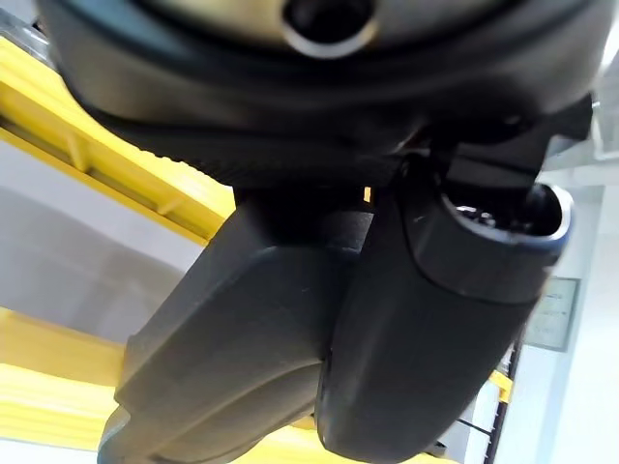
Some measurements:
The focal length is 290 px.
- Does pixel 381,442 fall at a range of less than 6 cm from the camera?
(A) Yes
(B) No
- (B) No
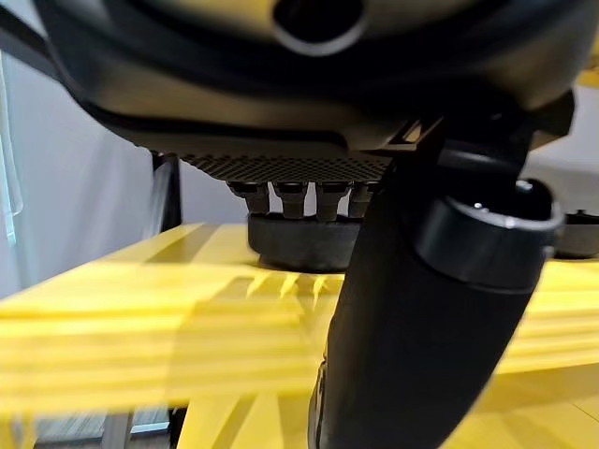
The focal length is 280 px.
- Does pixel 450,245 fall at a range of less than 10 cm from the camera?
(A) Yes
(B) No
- (A) Yes
